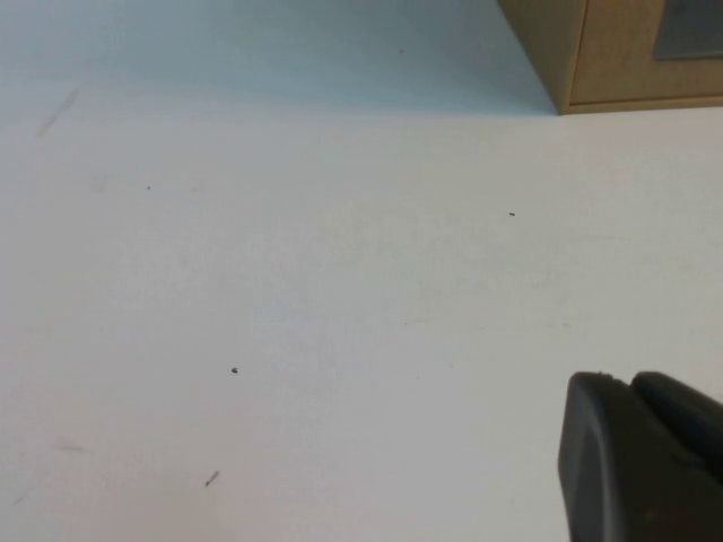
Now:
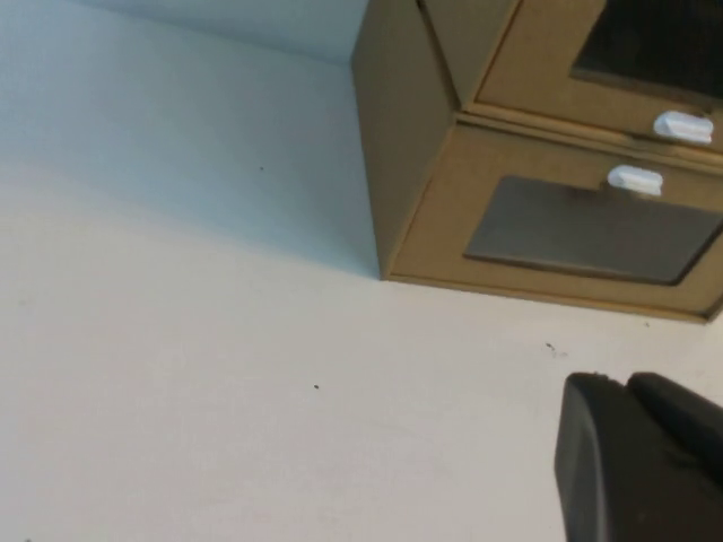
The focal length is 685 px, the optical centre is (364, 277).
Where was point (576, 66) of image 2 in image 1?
out of view
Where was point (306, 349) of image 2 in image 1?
[488, 185]
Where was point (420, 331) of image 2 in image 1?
[619, 150]
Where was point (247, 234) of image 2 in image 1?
[400, 103]
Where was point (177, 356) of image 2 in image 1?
[350, 211]
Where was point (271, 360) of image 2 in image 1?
[451, 201]
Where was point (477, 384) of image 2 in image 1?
[705, 186]
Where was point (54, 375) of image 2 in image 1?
[232, 243]
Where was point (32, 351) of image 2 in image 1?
[207, 227]
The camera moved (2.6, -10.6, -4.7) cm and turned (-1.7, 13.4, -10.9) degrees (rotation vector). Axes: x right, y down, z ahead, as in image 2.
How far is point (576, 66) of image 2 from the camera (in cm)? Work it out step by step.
Same point in image 1: out of view, so can't triangulate
Depth by eye ≈ 41.2 cm
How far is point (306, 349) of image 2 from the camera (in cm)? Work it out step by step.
Same point in image 1: (488, 185)
Lens distortion: small
Corrected for the turn = (488, 185) rotated by (1.7, -13.4, 10.9) degrees = (344, 176)
Disparity in y = 176 − 349 = -173 px
Pixels from centre = 176 − 277 = -101 px
Depth = (focal length × move down − pixels from centre × move ahead) ÷ disparity = (685 × (-10.6) − (-101) × (-4.7)) ÷ (-173) = (-7261 − 474.7) ÷ (-173) = -7735.7 ÷ (-173) = 44.7 cm
